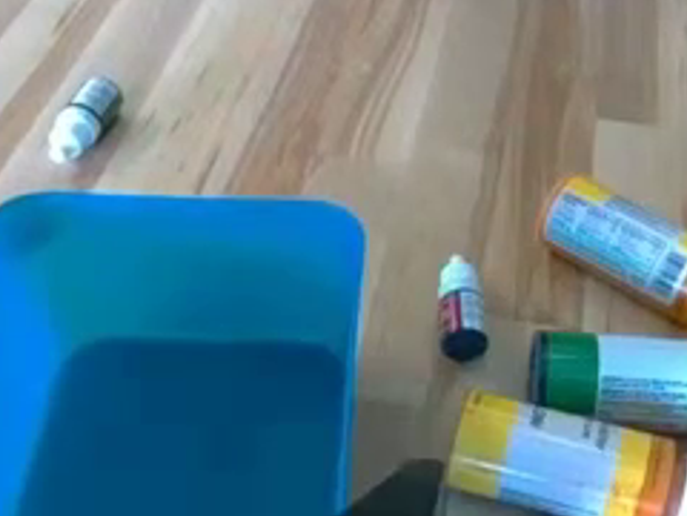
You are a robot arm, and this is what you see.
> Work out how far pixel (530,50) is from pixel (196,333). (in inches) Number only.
10.2
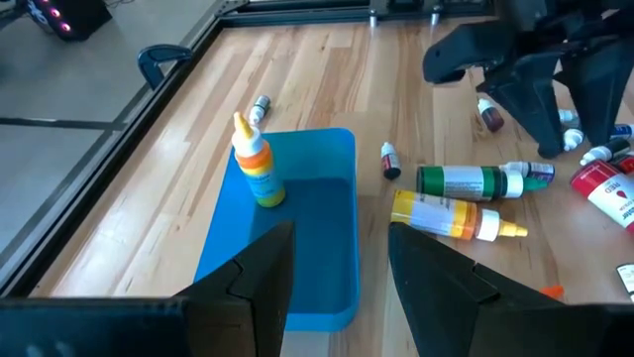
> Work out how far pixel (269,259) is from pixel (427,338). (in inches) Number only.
1.7
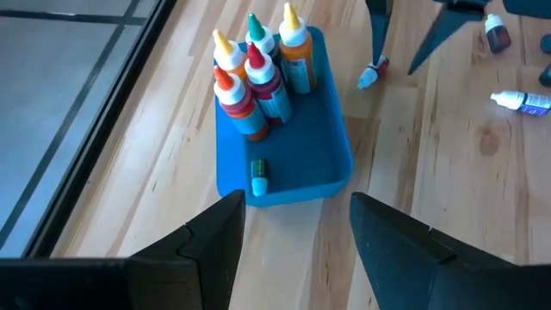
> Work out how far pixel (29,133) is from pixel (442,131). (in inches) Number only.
85.7
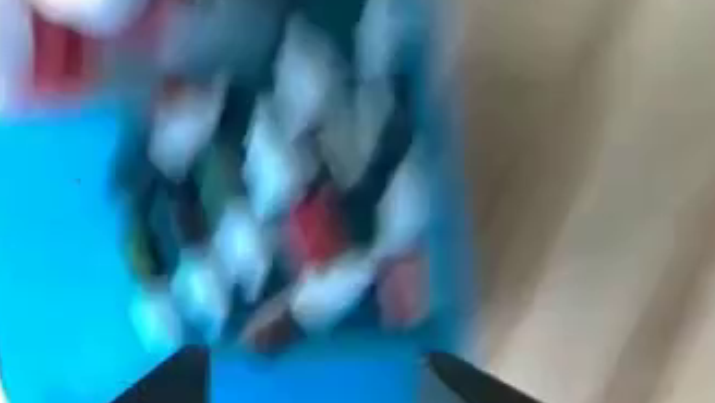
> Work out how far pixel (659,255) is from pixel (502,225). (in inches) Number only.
1.6
